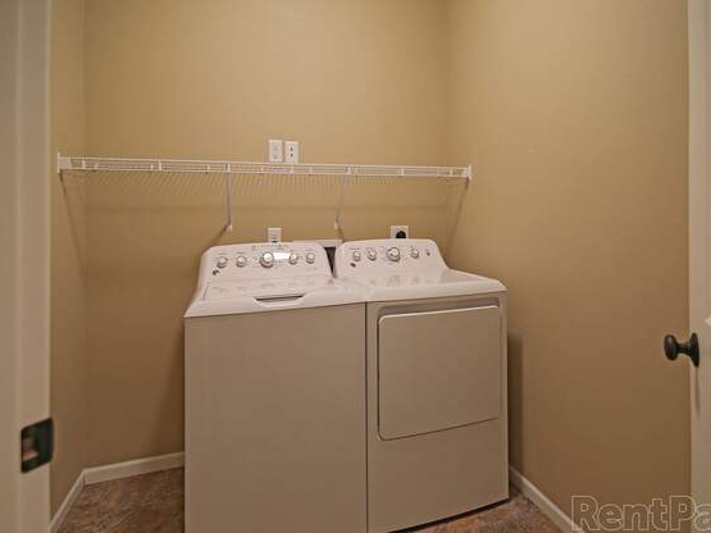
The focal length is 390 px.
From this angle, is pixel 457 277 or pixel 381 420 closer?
pixel 381 420

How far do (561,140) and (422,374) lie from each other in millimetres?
1051

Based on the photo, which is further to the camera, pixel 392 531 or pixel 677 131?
pixel 392 531

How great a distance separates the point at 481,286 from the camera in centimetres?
159

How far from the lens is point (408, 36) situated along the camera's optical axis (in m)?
2.23

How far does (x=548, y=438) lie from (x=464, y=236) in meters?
1.07

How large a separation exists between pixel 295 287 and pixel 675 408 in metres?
1.33

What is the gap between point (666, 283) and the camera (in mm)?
1112

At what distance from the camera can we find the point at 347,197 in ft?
7.12

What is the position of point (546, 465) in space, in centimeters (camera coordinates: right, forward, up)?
(80, 161, -84)

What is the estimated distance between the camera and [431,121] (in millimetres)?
2290

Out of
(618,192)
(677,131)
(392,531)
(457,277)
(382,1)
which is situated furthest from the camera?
(382,1)

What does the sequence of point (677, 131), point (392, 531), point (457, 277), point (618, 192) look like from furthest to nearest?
point (457, 277) > point (392, 531) > point (618, 192) > point (677, 131)

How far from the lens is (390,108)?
2215 mm

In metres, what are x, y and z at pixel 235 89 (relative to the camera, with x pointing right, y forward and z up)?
(-0.61, 1.96, 0.90)

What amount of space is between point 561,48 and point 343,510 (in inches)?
75.6

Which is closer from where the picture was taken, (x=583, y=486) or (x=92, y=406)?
(x=583, y=486)

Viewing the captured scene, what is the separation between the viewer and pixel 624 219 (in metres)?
1.24

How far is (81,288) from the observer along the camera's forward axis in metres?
1.78

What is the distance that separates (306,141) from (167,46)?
776 mm

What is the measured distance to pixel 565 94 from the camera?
144 cm

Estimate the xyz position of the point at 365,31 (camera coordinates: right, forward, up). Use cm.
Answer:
(6, 215, 131)

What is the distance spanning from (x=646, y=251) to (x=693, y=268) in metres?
0.45
